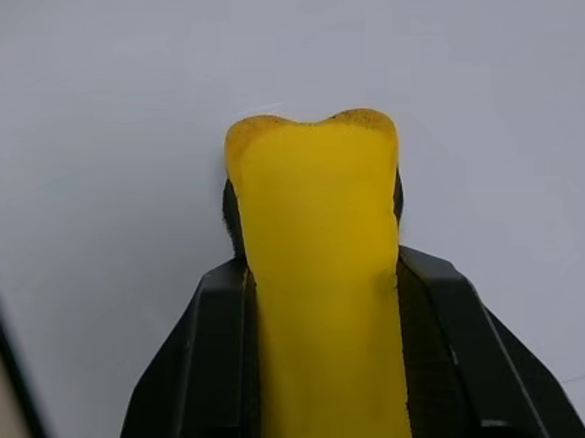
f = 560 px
Depth to point (574, 433), please. I need it in centimetres. Just the number.

6.3

In this picture, how far from the camera is point (391, 144)? I need it in centimetres. Just the number.

10.2

Can you tell how far point (456, 359) is from the camera? I need it in centimetres. Just the number.

6.9

What distance is there between point (574, 433) and point (134, 283)? I need it in centimetres. Just the number.

8.4

Give me the range from the camera to point (427, 290). I need it in centimetres. Just the number.

8.2

How far away from the viewer does point (313, 379) sit? I need it in centimetres. Just the number.

8.9

Estimate how far from the lens point (134, 283) is. I need it in centimetres. Just the number.

11.5

